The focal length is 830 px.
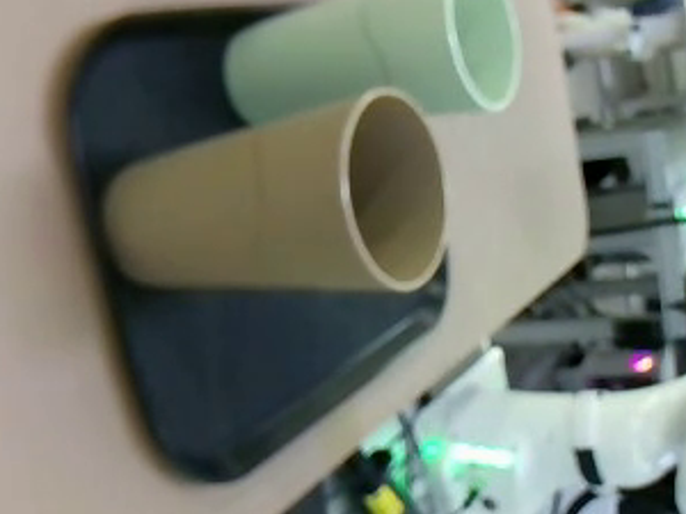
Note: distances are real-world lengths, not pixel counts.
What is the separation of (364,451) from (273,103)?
1.443 feet

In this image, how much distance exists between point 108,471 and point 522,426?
628mm

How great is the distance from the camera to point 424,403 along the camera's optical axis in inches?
38.34

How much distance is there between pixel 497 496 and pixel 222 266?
0.68 metres

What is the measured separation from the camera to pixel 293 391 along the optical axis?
53.3 centimetres

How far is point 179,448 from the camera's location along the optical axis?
444 mm

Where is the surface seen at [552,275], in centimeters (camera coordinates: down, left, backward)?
(1.9, -23.0, -90.2)

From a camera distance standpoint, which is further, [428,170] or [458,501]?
[458,501]

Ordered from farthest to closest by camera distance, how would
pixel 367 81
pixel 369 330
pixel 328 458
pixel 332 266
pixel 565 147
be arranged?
pixel 565 147
pixel 369 330
pixel 328 458
pixel 367 81
pixel 332 266

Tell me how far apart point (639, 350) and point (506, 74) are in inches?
93.25

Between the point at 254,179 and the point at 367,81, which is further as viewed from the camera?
the point at 367,81

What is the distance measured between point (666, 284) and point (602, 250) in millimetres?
231

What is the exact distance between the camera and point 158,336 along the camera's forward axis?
0.44 metres

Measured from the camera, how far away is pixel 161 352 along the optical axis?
17.42 inches

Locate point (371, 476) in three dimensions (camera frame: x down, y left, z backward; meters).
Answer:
(0.215, -0.025, -0.802)

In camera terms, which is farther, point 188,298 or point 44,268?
point 188,298

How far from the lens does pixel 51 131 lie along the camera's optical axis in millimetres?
395

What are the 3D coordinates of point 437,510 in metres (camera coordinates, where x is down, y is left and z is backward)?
(0.287, -0.104, -0.911)

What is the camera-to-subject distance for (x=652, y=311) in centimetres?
252.0

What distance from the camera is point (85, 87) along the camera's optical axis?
1.338 ft

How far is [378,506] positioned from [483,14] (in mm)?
511

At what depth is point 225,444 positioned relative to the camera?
477mm

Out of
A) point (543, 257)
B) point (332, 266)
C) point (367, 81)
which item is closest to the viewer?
point (332, 266)
